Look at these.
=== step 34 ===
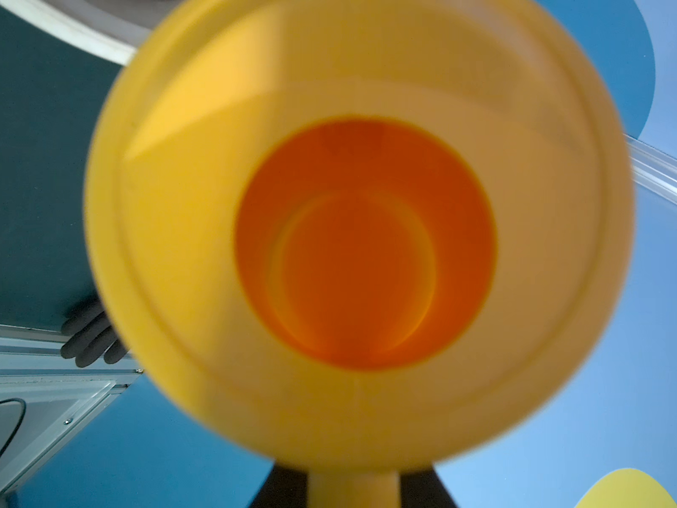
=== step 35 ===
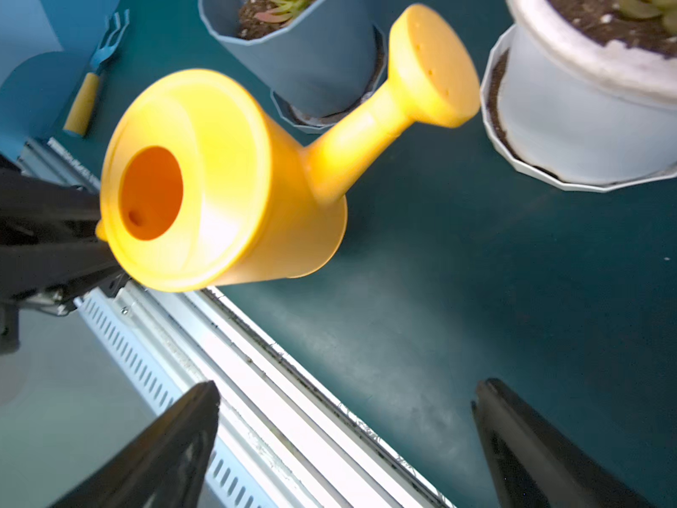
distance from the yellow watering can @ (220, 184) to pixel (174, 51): 456 millimeters
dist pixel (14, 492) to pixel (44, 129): 566 millimeters
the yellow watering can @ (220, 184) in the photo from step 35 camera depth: 116 millimeters
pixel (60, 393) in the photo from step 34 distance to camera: 384 millimeters
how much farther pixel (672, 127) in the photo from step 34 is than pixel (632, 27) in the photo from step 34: 67 millimeters
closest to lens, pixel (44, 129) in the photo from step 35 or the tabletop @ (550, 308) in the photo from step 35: The tabletop @ (550, 308) in the photo from step 35
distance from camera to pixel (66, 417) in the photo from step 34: 425 millimeters
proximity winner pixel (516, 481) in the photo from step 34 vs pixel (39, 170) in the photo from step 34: Pixel (39, 170) in the photo from step 34
